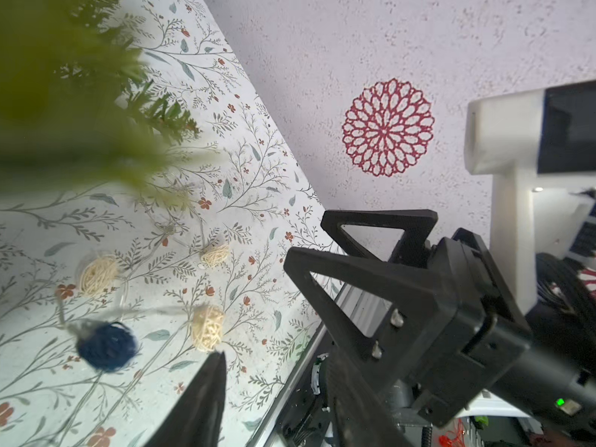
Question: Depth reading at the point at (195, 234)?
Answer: ~32.3 cm

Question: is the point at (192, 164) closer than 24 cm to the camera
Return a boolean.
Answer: False

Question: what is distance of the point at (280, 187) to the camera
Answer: ~46.7 cm

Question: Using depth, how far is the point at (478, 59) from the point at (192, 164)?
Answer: ~46.8 cm

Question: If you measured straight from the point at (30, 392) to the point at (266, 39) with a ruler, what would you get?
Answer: ~66.7 cm

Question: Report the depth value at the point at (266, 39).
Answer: ~57.6 cm

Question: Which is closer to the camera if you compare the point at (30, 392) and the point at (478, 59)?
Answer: The point at (30, 392)

